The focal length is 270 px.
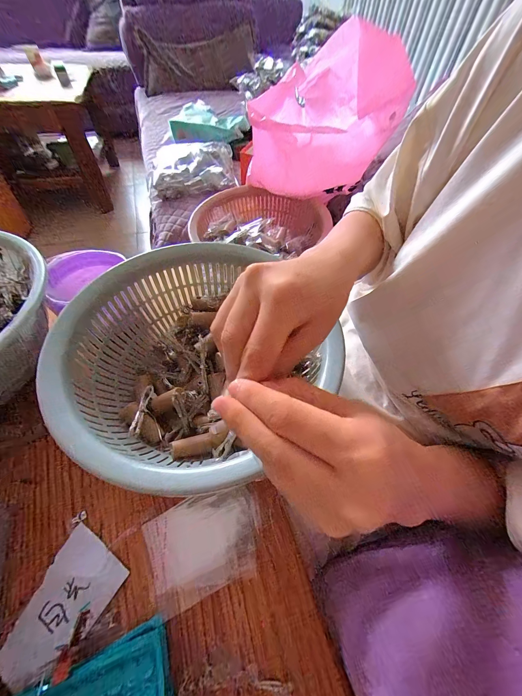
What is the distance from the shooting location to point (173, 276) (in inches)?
13.92

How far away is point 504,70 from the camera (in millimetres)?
166

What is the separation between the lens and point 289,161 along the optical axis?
0.49 m

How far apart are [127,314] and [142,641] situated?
31.5cm

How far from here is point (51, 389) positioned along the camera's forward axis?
0.23 meters

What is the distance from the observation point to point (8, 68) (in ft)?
4.00

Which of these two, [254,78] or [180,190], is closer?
[180,190]

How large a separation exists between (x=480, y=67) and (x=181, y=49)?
72.25 inches

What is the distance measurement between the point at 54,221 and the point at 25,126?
46.9 centimetres

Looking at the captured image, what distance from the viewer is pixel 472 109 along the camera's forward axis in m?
0.18

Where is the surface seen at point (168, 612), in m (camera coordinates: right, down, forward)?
(-0.080, 0.229, 0.229)

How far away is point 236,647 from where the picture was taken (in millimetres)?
223

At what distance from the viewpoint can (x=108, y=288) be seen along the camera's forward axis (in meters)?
0.31

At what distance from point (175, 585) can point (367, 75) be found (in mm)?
779

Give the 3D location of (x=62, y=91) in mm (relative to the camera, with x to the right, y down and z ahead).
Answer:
(-935, -1206, 1248)

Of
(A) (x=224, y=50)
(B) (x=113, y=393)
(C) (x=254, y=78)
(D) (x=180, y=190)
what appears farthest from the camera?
(A) (x=224, y=50)

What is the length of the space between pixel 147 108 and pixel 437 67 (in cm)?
121.0

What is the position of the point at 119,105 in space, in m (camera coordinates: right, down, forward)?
(-0.908, -1.557, 1.701)

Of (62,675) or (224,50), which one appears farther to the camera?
(224,50)

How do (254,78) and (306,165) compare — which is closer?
(306,165)

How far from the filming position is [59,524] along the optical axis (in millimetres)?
267

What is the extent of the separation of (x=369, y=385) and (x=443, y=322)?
0.11 metres

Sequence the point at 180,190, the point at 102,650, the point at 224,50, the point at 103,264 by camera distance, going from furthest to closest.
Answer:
the point at 224,50
the point at 180,190
the point at 103,264
the point at 102,650
